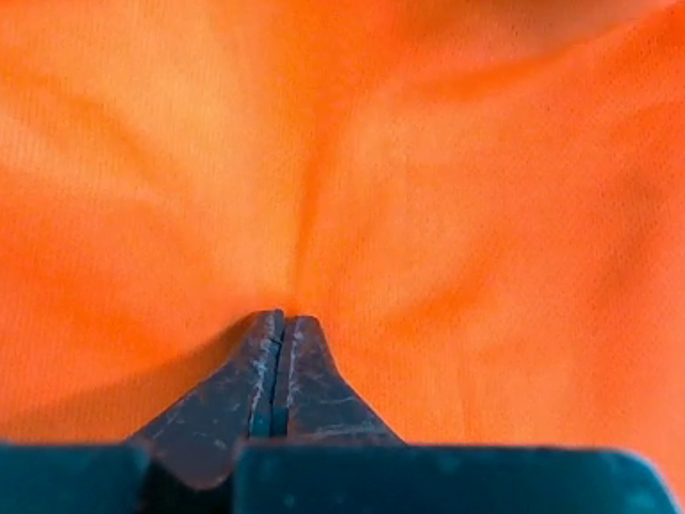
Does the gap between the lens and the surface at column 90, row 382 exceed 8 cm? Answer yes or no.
yes
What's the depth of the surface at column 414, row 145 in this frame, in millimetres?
Estimated at 159 mm.
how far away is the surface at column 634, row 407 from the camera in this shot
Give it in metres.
It's 0.177 m away.
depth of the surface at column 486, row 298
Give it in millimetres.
That's 161 mm.
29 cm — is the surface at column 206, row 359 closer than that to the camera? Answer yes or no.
yes
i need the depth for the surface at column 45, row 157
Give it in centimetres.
It's roughly 12.8 cm from the lens.
